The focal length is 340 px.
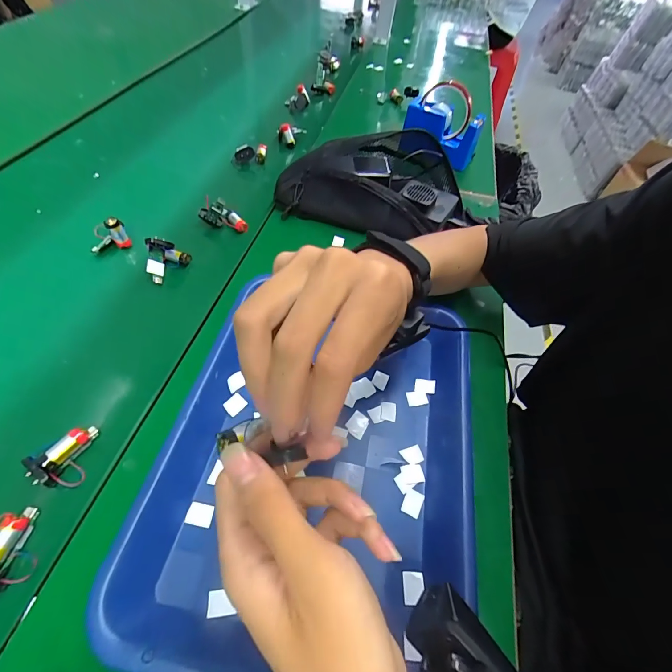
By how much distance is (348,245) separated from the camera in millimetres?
489

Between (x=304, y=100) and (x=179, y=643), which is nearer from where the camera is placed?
(x=179, y=643)

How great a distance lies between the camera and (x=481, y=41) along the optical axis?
4.501 ft

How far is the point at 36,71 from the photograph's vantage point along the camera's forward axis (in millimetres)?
1122

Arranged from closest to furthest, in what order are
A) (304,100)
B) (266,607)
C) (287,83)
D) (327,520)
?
(266,607), (327,520), (304,100), (287,83)

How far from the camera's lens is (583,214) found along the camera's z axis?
283 millimetres

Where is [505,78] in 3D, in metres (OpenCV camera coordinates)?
(1.079, -1.642, 2.154)

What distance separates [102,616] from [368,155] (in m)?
0.598

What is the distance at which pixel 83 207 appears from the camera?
18.89 inches

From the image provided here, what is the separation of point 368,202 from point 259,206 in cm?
20.4

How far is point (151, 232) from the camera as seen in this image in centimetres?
51.1

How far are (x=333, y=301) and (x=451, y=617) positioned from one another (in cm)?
16.8

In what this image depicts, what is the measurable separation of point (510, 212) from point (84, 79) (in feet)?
4.865

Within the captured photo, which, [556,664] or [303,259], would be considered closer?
[303,259]

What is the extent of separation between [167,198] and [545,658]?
2.209 ft

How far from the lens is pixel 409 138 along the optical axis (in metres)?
0.481

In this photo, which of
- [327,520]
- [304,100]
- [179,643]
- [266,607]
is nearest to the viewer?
[266,607]

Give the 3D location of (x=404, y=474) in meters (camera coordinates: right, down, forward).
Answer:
(0.061, 0.124, 0.301)

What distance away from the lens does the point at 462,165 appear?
2.023 ft

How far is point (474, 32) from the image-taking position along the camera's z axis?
1.356 m

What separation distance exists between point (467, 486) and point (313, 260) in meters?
0.229

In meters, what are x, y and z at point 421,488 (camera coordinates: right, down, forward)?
(0.075, 0.134, 0.297)

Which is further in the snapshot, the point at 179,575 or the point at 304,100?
the point at 304,100
